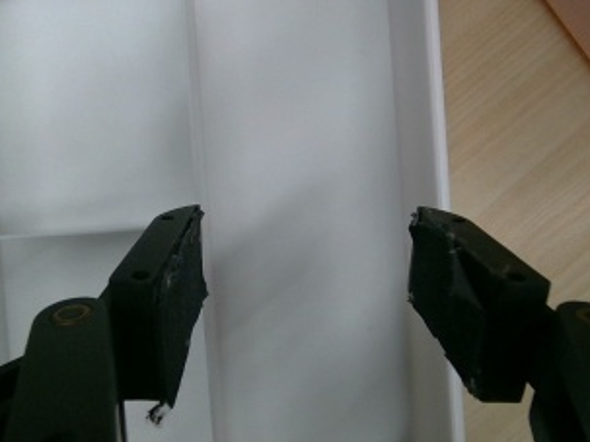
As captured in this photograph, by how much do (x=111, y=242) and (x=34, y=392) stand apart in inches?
4.21

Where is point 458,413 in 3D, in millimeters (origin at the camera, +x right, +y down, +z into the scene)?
(53, 62, 139)

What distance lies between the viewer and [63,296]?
0.151 meters

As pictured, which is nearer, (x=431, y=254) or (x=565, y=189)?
(x=431, y=254)

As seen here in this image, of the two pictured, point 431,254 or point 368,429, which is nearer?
point 431,254

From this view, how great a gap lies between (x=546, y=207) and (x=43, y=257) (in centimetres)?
19.3

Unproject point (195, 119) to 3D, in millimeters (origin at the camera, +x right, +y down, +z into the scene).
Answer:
(-37, -37, 153)

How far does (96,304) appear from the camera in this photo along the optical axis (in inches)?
2.71

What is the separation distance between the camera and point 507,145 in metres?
0.168

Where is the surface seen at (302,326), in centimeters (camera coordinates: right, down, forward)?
(0.3, 4.0, 16.1)

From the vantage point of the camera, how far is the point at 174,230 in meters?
0.087

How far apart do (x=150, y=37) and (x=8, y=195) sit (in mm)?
77

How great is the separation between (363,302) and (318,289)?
0.059 ft

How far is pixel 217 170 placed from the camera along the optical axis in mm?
156

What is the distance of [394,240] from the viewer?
164mm

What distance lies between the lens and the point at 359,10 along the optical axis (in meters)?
0.160

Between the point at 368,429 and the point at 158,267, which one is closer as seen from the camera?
the point at 158,267

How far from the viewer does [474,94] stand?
0.166 metres

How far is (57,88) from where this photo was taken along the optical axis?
0.486 ft

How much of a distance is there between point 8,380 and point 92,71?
0.120 m

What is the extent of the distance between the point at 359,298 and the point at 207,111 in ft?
0.297
